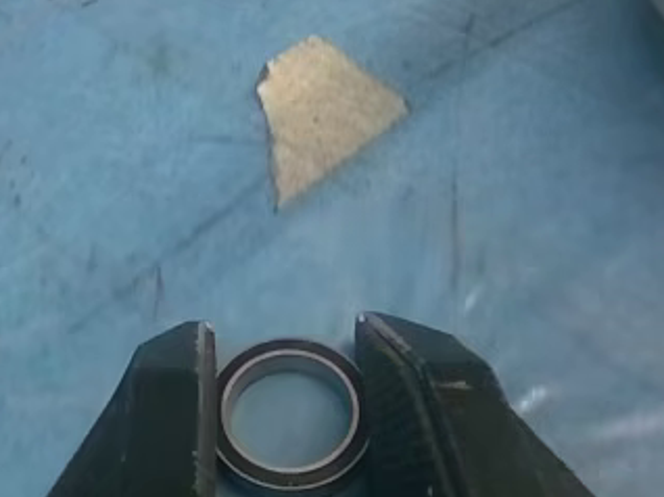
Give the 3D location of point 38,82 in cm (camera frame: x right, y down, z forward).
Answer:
(-5.1, -2.9, 14.0)

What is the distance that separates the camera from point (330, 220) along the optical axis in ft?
0.396

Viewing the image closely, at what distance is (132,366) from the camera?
0.089m

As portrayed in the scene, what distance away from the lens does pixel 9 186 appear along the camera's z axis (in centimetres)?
12.5

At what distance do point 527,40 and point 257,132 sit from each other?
0.160 feet

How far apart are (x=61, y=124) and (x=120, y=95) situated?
0.037 ft

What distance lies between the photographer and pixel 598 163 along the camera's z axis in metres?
0.128

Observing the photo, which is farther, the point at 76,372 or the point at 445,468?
the point at 76,372

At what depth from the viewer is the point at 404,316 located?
0.361ft

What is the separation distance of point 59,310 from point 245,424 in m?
0.032

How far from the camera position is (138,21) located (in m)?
0.151

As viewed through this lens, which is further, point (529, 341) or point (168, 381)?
point (529, 341)

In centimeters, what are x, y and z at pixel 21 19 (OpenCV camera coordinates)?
(-5.8, -4.3, 15.1)

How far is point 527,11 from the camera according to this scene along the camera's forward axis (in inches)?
5.98

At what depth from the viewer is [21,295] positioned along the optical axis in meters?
0.111

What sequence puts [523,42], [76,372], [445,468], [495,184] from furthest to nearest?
[523,42] → [495,184] → [76,372] → [445,468]

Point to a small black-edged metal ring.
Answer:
(293, 485)

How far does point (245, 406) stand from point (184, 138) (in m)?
0.049
